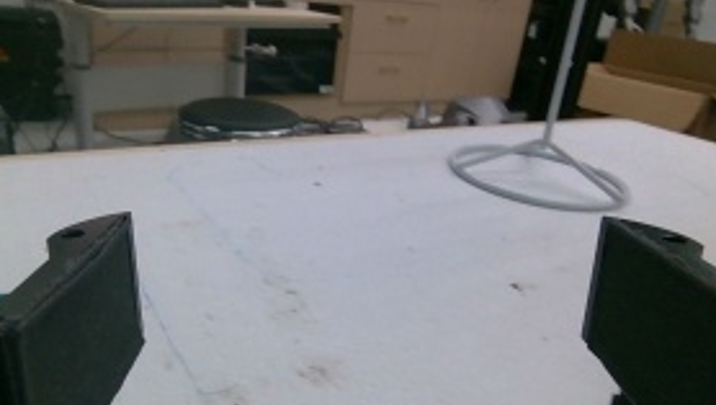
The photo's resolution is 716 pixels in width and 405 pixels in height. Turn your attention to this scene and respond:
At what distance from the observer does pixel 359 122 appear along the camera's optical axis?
315.2 cm

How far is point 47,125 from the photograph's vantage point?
7.311ft

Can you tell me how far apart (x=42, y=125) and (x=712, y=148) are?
7.630ft

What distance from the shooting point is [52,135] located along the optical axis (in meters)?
2.12

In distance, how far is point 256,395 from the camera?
0.624 ft

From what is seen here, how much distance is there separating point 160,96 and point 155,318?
182.5 cm

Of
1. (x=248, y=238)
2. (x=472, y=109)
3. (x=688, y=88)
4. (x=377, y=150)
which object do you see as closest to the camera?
(x=248, y=238)

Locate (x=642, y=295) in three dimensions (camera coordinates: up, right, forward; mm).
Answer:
(-14, 43, 89)

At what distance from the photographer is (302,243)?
30.3 cm

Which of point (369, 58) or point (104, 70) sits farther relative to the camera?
point (369, 58)

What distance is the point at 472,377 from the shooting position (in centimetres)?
21.7

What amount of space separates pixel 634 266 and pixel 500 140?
0.48 meters

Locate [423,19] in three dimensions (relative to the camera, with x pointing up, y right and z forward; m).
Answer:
(1.030, 0.361, 3.225)

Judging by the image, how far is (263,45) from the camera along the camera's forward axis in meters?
2.79

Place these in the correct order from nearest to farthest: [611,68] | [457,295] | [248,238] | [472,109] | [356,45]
1. [457,295]
2. [248,238]
3. [611,68]
4. [356,45]
5. [472,109]

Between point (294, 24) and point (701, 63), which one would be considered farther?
point (701, 63)

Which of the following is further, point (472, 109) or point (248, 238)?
point (472, 109)

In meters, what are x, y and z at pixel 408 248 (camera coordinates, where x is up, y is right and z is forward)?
(-0.026, 0.027, 0.314)

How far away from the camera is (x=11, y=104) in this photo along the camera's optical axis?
7.436 feet

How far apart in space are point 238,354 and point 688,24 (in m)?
4.16

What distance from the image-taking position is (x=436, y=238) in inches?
13.05

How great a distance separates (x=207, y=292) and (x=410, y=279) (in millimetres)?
100

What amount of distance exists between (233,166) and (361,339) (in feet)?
0.69
